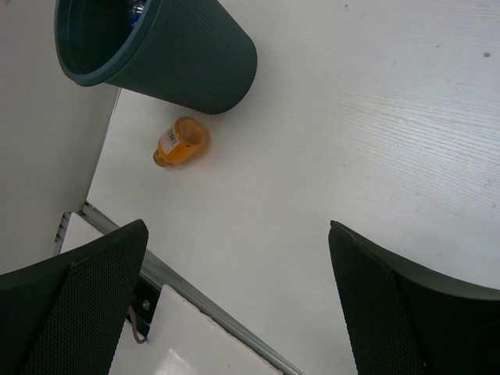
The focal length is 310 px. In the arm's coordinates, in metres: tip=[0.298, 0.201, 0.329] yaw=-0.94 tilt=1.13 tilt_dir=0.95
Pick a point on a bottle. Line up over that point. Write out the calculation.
Bottle: pixel (186, 138)
Where the gripper would land: (373, 235)
Error right in the picture ≈ -0.293 m
Error up in the picture ≈ 0.167 m
Picture right, in the arm's axes = (cos(yaw), sin(yaw)) = (cos(-0.94), sin(-0.94)) = (0.590, -0.808)
Picture up, in the arm's axes = (-sin(yaw), cos(yaw)) = (0.808, 0.590)
Move = error right × picture right + error up × picture up = -0.293 × (0.590, -0.808) + 0.167 × (0.808, 0.590) = (-0.038, 0.335) m
Goal = tip + move = (0.298, 0.201) + (-0.038, 0.335) = (0.260, 0.536) m
Distance to move = √((-0.038)² + 0.335²) = 0.337 m
Lined up already (within 0.02 m)? 0.337 ≥ 0.02, so no
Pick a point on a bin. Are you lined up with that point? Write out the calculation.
Bin: pixel (188, 56)
Where the gripper would land: (373, 235)
Error right in the picture ≈ -0.190 m
Error up in the picture ≈ 0.234 m
Picture right, in the arm's axes = (cos(yaw), sin(yaw)) = (cos(-0.94), sin(-0.94)) = (0.590, -0.808)
Picture up, in the arm's axes = (-sin(yaw), cos(yaw)) = (0.808, 0.590)
Move = error right × picture right + error up × picture up = -0.190 × (0.590, -0.808) + 0.234 × (0.808, 0.590) = (0.077, 0.292) m
Goal = tip + move = (0.298, 0.201) + (0.077, 0.292) = (0.375, 0.493) m
Distance to move = √(0.077² + 0.292²) = 0.302 m
Lined up (within 0.02 m)? 0.302 ≥ 0.02, so no
